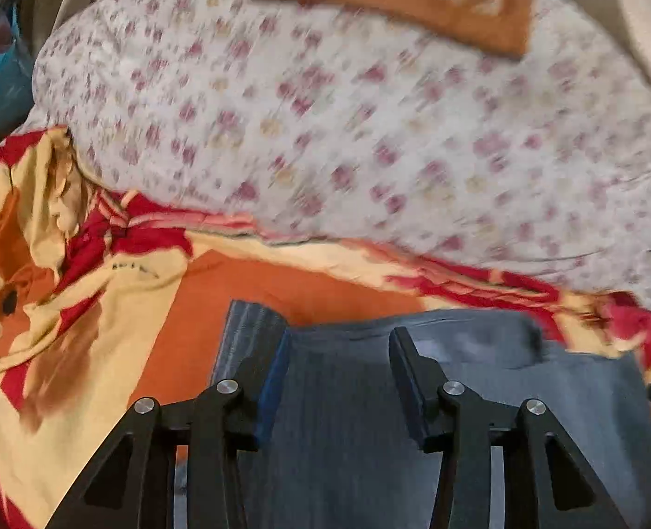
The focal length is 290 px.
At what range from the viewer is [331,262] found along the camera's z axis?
0.310 meters

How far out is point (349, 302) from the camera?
269mm

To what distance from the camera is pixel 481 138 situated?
0.313 metres

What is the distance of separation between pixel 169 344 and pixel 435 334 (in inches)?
8.21

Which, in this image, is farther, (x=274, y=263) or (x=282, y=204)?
(x=282, y=204)

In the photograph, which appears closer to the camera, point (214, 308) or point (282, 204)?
point (214, 308)

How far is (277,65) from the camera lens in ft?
0.961

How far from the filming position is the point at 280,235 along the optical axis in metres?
0.337

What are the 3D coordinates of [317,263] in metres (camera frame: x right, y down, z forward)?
(-0.008, -0.001, 0.305)

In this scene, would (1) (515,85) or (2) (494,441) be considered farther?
(1) (515,85)

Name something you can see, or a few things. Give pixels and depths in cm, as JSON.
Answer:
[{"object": "grey garment", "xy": [504, 377], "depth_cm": 18.8}, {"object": "floral quilt", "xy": [342, 139], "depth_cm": 30.9}, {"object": "blanket", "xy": [110, 306], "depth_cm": 19.5}]

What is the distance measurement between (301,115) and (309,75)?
2.24 inches

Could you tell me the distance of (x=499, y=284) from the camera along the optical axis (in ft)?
1.091

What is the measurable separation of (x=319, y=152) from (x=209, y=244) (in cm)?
16.1

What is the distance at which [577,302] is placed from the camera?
0.332 meters

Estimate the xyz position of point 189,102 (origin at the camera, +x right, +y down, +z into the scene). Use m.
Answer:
(-0.182, -0.213, 0.302)

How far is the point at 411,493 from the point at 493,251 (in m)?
0.319

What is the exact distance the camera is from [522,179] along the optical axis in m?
0.317
